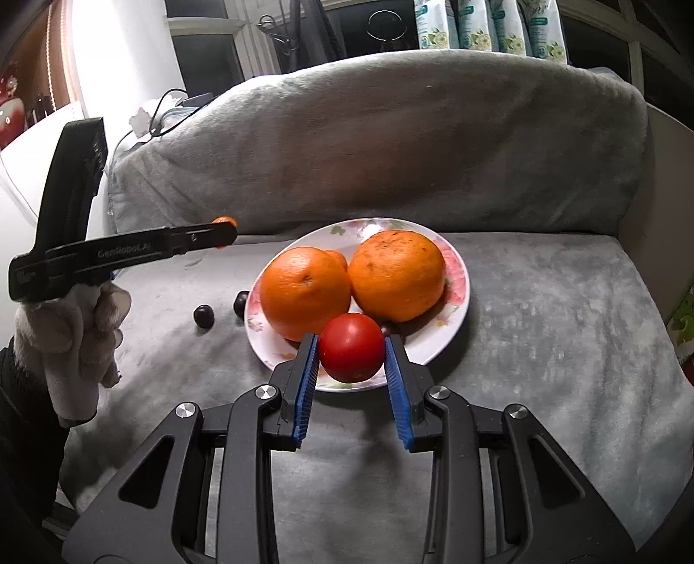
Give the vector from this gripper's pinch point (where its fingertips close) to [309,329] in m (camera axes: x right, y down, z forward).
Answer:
(-0.026, -0.002, 0.034)

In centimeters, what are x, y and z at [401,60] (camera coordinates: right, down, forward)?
(4.7, -19.0, 17.8)

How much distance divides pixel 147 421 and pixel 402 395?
241 mm

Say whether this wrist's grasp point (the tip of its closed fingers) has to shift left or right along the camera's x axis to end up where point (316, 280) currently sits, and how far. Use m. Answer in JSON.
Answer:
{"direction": "left", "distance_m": 0.020}

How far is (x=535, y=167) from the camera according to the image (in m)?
0.20

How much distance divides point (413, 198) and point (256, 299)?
0.606ft

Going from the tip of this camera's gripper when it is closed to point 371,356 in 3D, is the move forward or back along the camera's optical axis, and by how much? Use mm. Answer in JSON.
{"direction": "back", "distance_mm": 20}

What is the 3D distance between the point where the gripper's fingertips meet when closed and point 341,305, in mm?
42

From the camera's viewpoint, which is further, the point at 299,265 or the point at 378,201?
the point at 378,201

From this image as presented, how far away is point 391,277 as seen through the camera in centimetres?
16.5

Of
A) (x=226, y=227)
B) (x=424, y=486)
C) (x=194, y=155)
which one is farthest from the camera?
(x=194, y=155)

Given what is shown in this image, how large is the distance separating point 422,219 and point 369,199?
0.06 meters

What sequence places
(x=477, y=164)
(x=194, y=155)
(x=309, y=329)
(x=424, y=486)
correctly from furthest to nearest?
(x=194, y=155)
(x=477, y=164)
(x=309, y=329)
(x=424, y=486)

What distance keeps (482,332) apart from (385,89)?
0.22m

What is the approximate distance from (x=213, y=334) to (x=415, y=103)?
0.29m

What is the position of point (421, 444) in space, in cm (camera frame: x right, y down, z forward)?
(2.2, 5.0, 6.5)

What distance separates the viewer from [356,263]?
0.18 meters

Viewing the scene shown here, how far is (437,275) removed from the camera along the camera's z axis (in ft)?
0.56

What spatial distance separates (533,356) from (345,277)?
0.482 ft

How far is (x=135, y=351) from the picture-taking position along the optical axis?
236 millimetres

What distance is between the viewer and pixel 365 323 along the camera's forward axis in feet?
0.38

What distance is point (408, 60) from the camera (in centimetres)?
17.6

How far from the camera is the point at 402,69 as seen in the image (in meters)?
0.18

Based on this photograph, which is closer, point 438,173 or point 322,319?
point 322,319

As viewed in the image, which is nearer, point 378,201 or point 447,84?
point 447,84

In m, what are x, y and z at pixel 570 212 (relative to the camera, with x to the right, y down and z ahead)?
(0.243, -0.067, 0.212)

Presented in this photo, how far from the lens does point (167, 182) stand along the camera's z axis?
1.040 ft
